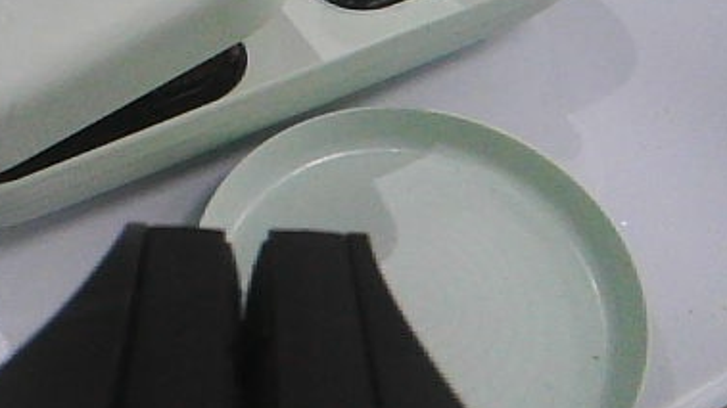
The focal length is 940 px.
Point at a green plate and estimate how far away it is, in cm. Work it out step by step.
Pixel: (509, 271)
Edge pixels: (281, 132), (635, 395)
Apparent size = sqrt((635 - 281)^2 + (395 - 132)^2) = 441 px
Actual size ≈ 17.7 cm
Distance from the camera = focal length * actual size / apparent size = 940 * 17.7 / 441 = 37.7 cm
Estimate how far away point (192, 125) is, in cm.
39.7
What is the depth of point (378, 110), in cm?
44.1
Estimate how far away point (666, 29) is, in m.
0.51
